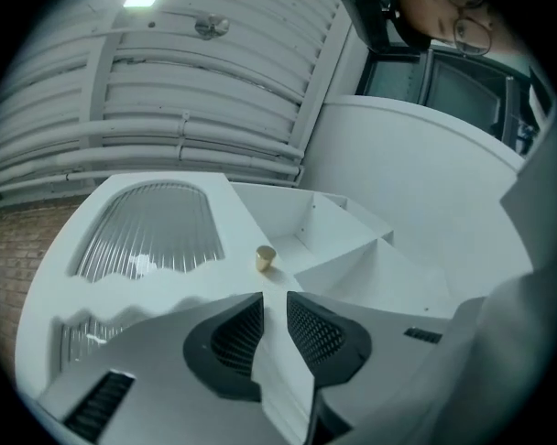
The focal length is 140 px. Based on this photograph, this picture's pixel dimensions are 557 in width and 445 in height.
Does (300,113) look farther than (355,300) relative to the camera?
Yes

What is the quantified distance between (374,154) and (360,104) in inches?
18.86

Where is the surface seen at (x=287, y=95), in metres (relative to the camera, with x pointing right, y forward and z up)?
(0.091, 1.120, 1.302)

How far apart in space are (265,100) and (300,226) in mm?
1285

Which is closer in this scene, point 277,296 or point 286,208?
point 277,296

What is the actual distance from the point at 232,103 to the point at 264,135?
44.1cm

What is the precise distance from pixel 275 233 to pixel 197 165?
0.734 m

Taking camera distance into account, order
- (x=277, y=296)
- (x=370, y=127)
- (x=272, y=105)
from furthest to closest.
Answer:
1. (x=272, y=105)
2. (x=370, y=127)
3. (x=277, y=296)

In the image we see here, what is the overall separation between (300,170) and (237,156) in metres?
0.616

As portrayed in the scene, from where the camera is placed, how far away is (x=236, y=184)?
1.283 feet

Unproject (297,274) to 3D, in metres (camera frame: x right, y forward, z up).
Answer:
(0.026, 0.185, -0.073)

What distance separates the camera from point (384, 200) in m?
0.836

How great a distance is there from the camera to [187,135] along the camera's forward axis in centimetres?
68.6

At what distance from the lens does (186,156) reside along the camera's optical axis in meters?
0.716

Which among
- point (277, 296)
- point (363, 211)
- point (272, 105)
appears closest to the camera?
point (277, 296)

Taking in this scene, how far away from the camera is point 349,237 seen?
1.573 ft

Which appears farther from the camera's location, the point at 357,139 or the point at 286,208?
the point at 357,139

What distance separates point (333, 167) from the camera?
3.777 ft

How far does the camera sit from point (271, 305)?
0.392 feet

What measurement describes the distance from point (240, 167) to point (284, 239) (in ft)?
2.258

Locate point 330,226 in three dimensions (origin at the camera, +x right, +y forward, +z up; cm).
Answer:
(21.3, 54.8, -1.7)

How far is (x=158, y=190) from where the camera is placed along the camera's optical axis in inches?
8.20

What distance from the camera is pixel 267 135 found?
1.300 metres
